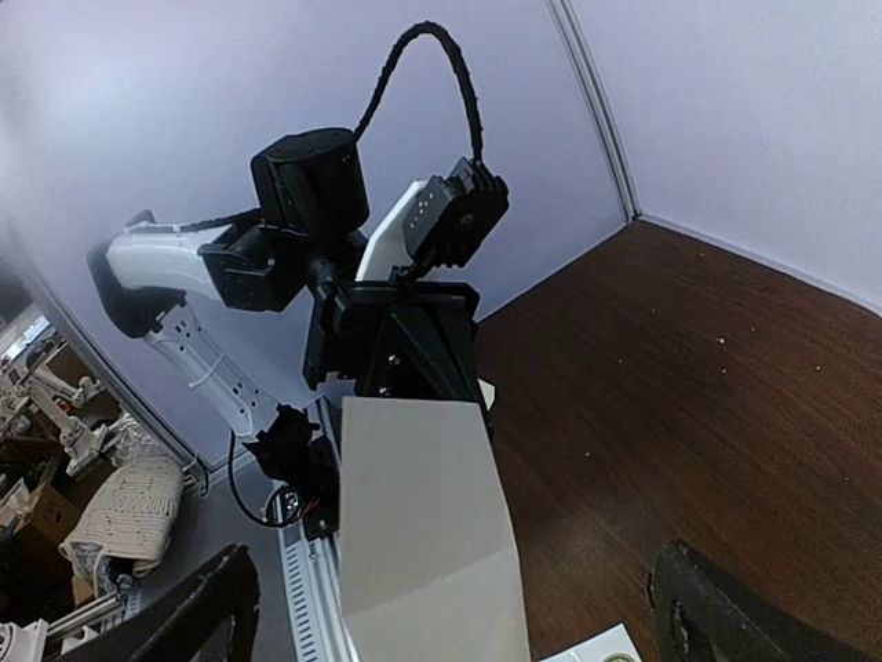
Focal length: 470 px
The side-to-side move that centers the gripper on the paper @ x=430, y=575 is 0.8 centimetres left.
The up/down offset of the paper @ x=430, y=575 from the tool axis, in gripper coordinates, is 5.2 centimetres down.
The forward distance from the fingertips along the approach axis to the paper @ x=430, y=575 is 3.9 centimetres.
